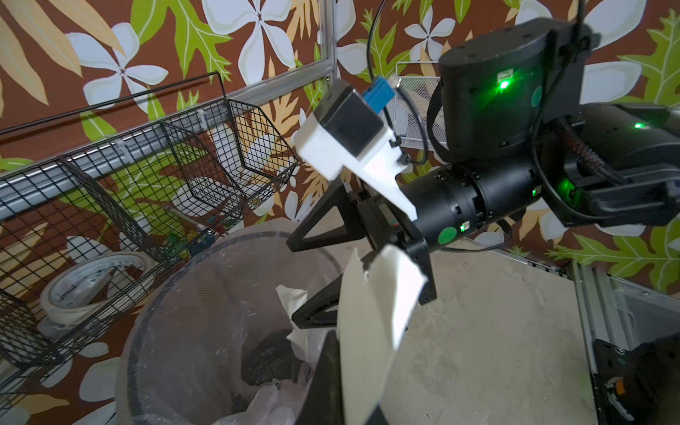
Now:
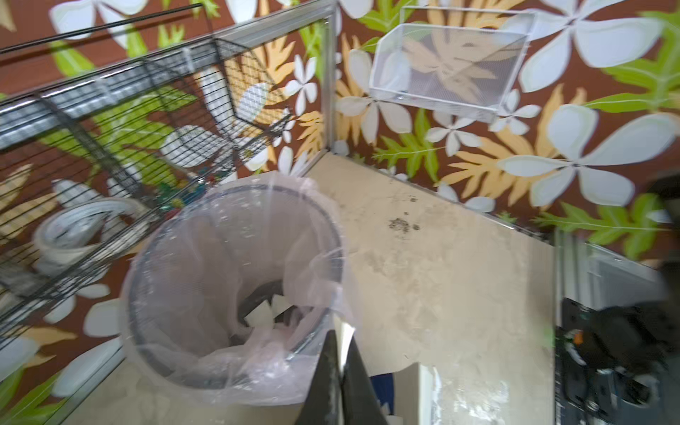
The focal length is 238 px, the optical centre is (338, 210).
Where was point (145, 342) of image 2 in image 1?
[142, 412]
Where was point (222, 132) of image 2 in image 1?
[231, 182]
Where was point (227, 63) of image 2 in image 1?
[238, 119]
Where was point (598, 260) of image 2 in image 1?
[624, 295]
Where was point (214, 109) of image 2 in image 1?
[224, 161]
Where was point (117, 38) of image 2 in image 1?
[139, 105]
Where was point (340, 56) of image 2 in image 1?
hidden
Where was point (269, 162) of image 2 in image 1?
[275, 206]
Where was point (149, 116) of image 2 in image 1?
[163, 171]
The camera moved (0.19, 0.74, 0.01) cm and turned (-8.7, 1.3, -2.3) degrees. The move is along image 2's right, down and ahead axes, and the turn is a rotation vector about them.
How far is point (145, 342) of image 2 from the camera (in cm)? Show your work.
Same point in image 1: (142, 412)
Lens distortion: small, but non-square pixels can throw off triangulation
Depth by eye ~ 22.1 cm
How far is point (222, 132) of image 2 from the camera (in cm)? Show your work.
Same point in image 1: (231, 182)
Lens distortion: small
Without the rotation = (231, 182) rotated by (8.7, -1.3, 2.3) degrees = (223, 139)
Shift in y = 139 - 132 = 7 px, too small to triangulate
Depth by eye ~ 48.9 cm
